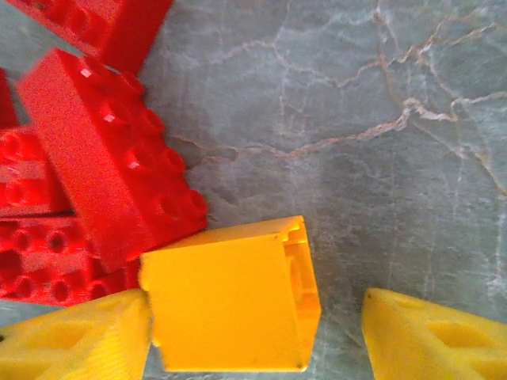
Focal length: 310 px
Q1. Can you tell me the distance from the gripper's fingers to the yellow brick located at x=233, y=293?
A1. Close to 0.9 inches.

